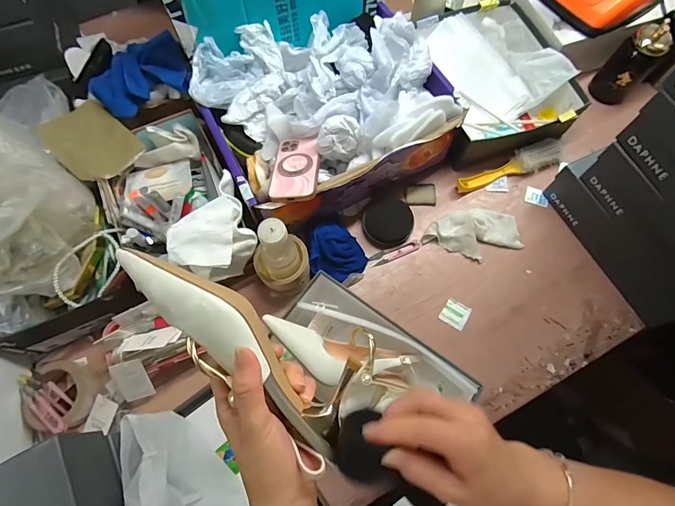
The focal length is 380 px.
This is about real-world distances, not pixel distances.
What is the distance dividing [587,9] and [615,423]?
1.056 metres

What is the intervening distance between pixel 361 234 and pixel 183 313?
46.6 centimetres

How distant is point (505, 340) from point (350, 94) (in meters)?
0.488

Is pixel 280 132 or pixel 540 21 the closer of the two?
pixel 280 132

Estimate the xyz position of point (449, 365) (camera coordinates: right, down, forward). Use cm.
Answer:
(16.3, 16.3, 55.0)

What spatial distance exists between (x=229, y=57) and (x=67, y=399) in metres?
0.610

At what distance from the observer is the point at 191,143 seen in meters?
0.685

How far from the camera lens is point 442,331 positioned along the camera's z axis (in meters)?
0.654

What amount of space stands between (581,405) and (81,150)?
1.419m

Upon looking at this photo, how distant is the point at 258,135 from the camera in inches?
25.31

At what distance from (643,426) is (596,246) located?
2.267 ft

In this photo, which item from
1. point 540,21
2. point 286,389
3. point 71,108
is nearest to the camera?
point 286,389

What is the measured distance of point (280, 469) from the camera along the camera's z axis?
0.893 feet

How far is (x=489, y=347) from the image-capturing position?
0.644 meters

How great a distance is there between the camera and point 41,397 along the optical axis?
588 mm

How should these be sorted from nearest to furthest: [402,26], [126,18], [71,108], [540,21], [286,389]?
1. [286,389]
2. [402,26]
3. [71,108]
4. [540,21]
5. [126,18]

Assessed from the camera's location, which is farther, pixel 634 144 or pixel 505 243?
pixel 505 243

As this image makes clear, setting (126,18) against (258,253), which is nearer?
(258,253)

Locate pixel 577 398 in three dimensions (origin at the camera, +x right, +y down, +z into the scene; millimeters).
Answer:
(722, 439, 1142)

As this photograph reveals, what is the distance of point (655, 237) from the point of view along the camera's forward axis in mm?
539

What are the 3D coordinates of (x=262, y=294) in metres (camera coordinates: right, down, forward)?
(-0.134, 0.075, 0.674)

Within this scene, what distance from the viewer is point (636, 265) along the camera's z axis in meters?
0.601

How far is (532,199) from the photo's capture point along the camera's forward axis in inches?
29.04
